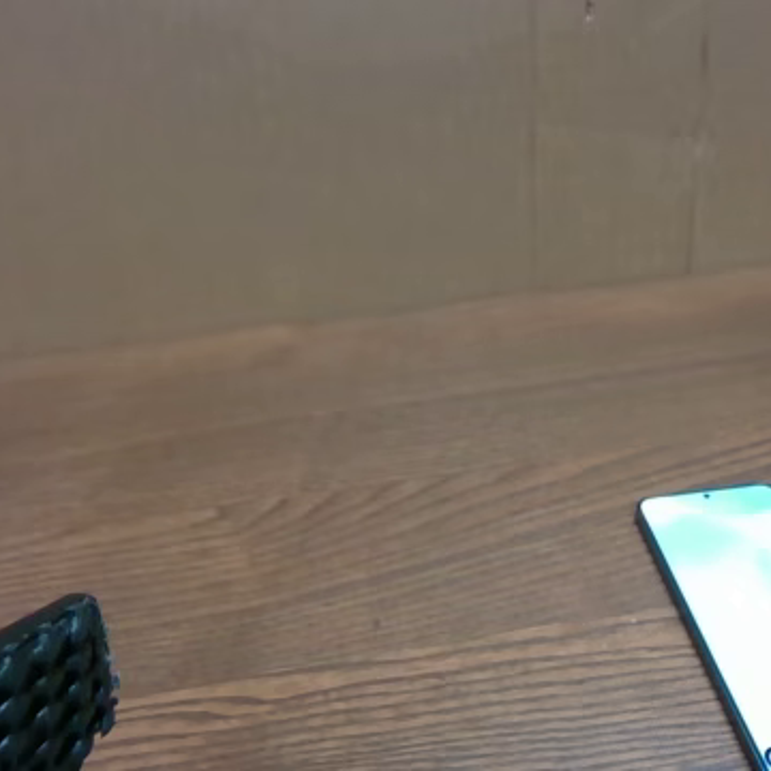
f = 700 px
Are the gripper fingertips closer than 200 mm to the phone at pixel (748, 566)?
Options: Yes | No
No
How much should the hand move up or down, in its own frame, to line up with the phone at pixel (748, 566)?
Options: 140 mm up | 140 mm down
140 mm down
